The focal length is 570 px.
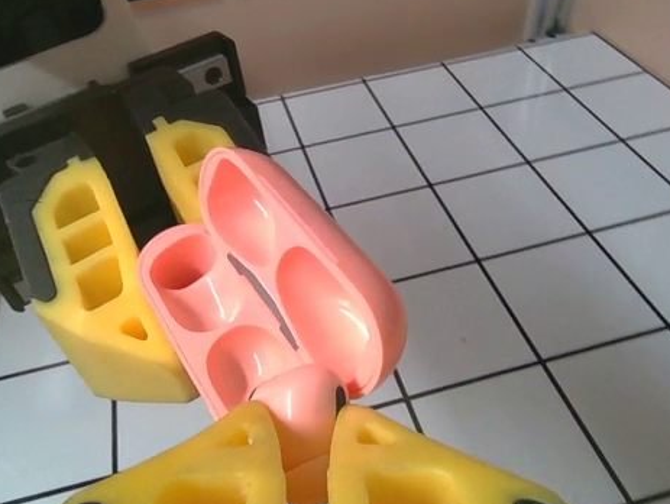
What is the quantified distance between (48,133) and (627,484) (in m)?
0.37

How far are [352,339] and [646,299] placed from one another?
42.0 cm

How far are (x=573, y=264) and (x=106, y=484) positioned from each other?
462 millimetres

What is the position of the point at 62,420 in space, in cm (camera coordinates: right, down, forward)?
(-19.3, 12.0, 39.5)

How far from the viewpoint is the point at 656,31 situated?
2.080 ft

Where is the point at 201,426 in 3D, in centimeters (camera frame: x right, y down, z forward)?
(-9.2, 11.9, 39.0)

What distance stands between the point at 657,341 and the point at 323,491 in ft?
1.32

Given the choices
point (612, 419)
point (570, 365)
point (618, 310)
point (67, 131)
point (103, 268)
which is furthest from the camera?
point (618, 310)

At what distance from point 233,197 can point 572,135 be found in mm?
545

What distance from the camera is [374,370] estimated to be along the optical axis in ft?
0.31

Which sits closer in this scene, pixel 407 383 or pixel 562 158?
pixel 407 383

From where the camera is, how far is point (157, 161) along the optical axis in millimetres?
147

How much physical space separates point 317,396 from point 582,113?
607 mm

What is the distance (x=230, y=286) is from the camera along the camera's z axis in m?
0.12

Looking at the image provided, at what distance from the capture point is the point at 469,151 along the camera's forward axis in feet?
1.90

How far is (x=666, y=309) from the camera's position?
441mm

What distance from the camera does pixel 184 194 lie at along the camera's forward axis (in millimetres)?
143

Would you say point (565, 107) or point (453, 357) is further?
point (565, 107)

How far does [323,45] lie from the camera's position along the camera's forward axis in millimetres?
718

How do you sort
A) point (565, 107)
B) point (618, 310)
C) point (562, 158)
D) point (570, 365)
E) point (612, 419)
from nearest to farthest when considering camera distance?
point (612, 419) → point (570, 365) → point (618, 310) → point (562, 158) → point (565, 107)

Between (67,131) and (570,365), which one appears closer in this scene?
(67,131)

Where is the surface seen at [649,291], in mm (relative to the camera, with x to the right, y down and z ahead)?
(238, 30, 452)

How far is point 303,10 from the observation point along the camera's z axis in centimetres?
68.1
